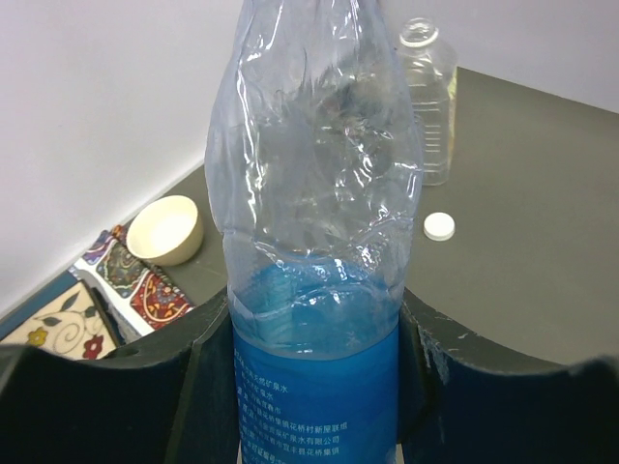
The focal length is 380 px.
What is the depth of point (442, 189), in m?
0.554
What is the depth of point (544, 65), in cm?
61.0
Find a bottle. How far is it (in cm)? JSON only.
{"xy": [428, 58], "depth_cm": 42.1}
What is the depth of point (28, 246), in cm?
63.3
